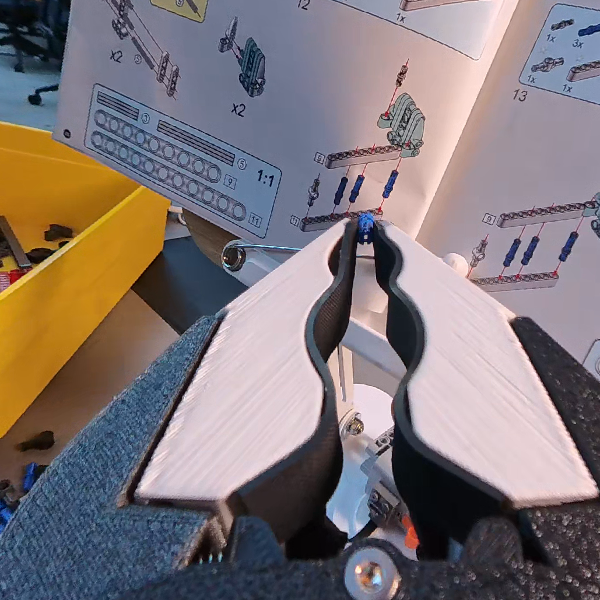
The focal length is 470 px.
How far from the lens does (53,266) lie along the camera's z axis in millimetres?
299

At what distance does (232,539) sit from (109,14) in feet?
0.712

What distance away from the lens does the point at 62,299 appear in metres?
0.329

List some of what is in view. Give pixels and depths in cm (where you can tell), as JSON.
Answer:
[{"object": "open instruction booklet", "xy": [599, 141], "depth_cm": 13.2}, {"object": "small blue peg", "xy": [364, 225]}]

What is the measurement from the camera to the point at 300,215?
17.7 cm

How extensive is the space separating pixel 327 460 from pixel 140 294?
416mm

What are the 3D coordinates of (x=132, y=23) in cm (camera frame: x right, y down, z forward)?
(-6.6, -11.4, 19.9)

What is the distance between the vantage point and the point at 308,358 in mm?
88

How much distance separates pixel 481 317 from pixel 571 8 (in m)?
0.119

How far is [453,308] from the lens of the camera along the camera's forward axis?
0.096 metres

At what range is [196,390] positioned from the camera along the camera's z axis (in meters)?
0.084

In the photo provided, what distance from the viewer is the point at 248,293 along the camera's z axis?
0.106 meters

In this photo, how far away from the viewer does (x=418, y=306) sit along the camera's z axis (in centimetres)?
9.8

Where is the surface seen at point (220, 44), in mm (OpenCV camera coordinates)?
(-29, -98, 180)
